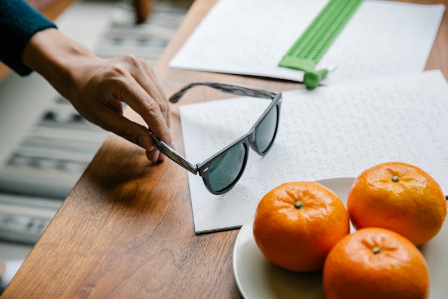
### dist the black sunglass lens located at [226, 167] to the sunglasses located at [235, 151]?
0.8 inches

### Tell me how far into the scene the tangerine located at [300, 225] sits, measured from the camera.
a: 38.8 inches
b: 19.8 inches
b

### Could you estimate how much farther the sunglasses temple arm located at [226, 89] is from the camera than the point at [198, 194]?
a: 4.2 inches
b: 1.4 inches
c: 2.9 inches
d: 2.0 inches
a

